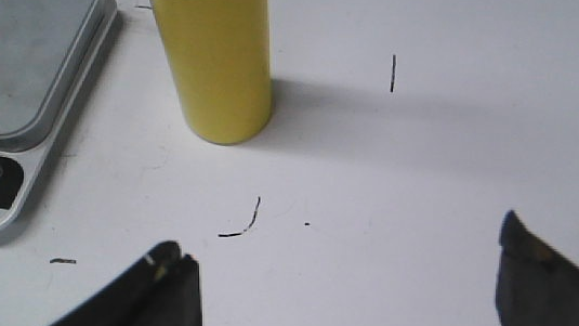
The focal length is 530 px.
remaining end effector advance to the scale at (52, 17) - 0.277 meters
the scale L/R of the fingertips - Left
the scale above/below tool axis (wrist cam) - Up 0.012 meters
